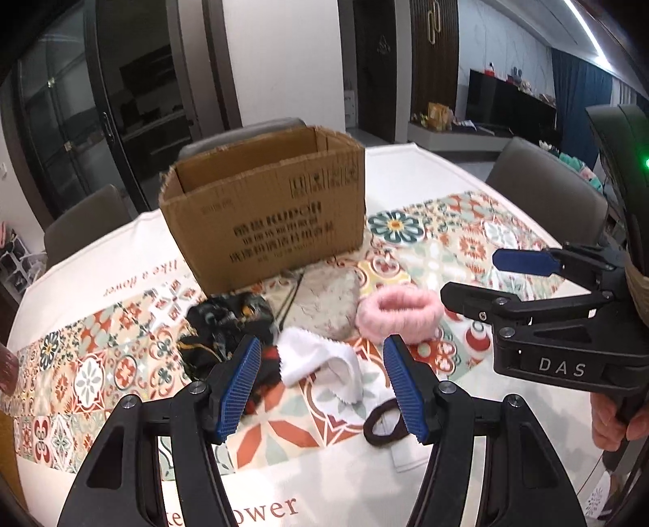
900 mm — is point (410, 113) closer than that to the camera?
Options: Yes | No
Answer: No
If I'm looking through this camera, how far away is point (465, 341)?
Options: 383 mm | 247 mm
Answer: 247 mm
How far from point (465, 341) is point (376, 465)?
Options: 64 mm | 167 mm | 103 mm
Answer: 167 mm
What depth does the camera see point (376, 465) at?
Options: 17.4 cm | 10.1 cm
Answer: 17.4 cm
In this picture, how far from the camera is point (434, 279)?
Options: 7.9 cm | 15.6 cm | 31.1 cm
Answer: 31.1 cm
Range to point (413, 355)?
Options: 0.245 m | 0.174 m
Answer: 0.245 m
